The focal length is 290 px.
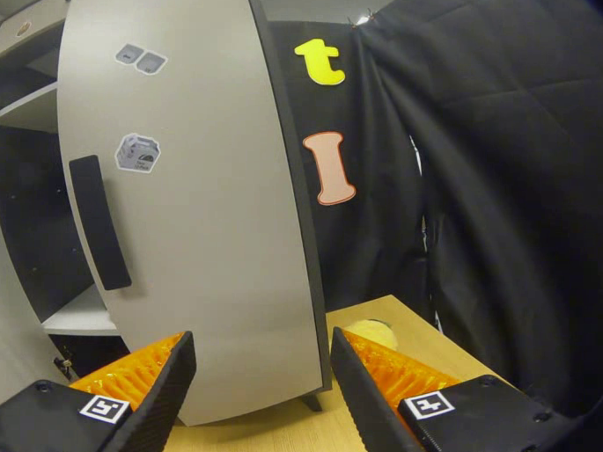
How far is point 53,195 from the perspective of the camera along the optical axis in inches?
17.54

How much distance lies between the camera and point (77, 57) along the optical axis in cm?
18.2

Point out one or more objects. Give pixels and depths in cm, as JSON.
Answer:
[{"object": "dark vertical handle", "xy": [99, 222], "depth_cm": 22.1}, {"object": "shelf", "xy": [79, 319], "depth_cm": 36.0}]

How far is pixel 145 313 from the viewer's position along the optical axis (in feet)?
0.877

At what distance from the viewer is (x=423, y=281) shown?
107.1 centimetres

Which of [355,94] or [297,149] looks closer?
[297,149]

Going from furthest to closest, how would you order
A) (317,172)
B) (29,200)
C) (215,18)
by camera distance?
1. (317,172)
2. (29,200)
3. (215,18)

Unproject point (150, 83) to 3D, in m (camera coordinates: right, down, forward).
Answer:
(-0.156, -0.176, 0.231)

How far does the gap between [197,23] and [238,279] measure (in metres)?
0.359

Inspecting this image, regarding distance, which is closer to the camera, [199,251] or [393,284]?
[199,251]

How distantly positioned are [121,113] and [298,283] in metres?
0.308

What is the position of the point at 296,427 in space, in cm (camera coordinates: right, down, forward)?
(1.0, 45.9, 42.5)

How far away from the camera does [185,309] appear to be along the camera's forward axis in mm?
288

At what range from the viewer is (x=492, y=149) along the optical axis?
2.200 feet

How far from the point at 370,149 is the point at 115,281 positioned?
1083 millimetres

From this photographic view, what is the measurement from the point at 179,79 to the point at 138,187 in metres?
0.143

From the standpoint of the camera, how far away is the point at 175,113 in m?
0.251

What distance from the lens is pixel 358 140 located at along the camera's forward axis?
1098 millimetres
